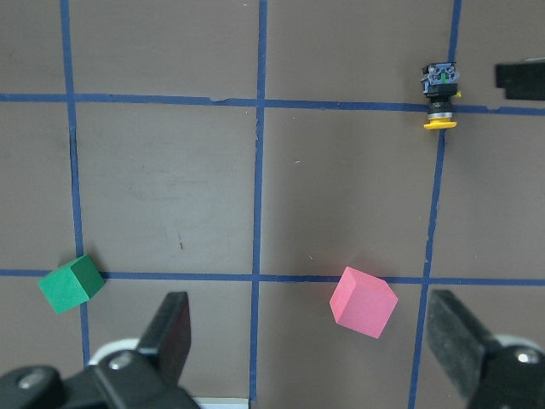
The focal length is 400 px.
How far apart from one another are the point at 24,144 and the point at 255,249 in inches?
12.87

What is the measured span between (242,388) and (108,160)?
0.374 m

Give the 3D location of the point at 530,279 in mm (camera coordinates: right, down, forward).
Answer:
(356, 109, 563)

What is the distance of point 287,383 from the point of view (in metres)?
0.584

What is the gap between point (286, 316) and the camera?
563 millimetres

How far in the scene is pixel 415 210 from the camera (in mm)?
538

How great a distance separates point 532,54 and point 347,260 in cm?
35.4

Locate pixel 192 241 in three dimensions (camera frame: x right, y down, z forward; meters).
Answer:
(-0.117, 0.052, 0.539)

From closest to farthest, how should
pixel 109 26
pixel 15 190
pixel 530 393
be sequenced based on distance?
pixel 530 393 < pixel 109 26 < pixel 15 190

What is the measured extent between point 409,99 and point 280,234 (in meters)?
0.243

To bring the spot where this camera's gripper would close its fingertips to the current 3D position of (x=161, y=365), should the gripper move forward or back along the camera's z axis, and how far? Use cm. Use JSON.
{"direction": "back", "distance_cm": 4.8}

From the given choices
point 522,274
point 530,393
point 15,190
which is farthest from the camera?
point 522,274

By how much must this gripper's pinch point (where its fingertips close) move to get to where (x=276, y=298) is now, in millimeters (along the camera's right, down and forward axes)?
(-16, 95, 398)

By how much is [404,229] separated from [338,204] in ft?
0.324

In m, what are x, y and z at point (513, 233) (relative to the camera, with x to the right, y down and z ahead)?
(0.324, 0.042, 0.549)

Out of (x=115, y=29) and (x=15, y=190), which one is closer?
(x=115, y=29)

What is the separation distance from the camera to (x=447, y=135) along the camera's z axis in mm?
520

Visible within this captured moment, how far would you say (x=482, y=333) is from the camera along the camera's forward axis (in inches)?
4.39

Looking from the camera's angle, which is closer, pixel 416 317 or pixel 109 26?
pixel 109 26

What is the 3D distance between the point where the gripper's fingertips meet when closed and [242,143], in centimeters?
37.9

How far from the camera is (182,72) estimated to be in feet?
1.627

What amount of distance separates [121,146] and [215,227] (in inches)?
6.29

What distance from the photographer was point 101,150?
0.512 m

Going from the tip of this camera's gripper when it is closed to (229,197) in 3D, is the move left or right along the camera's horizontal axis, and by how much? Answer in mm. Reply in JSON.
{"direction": "left", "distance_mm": 77}

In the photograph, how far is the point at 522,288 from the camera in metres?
0.565

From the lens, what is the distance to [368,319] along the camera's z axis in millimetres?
490

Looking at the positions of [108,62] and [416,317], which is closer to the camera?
[108,62]
